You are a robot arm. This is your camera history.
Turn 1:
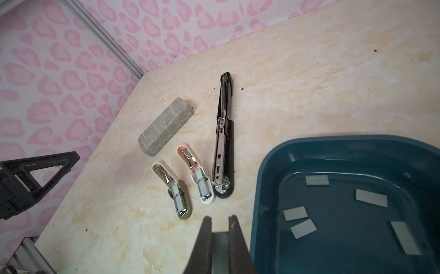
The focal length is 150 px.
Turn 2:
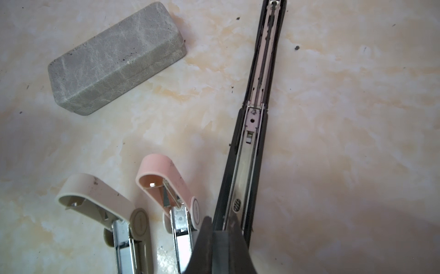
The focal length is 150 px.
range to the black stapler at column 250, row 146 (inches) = 5.4
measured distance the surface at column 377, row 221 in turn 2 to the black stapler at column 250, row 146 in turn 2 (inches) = 5.0
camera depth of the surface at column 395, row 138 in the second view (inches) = 5.9
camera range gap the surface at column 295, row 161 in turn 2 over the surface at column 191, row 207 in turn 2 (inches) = 0.9
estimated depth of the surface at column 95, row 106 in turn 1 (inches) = 26.4
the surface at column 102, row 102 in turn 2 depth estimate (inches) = 7.7
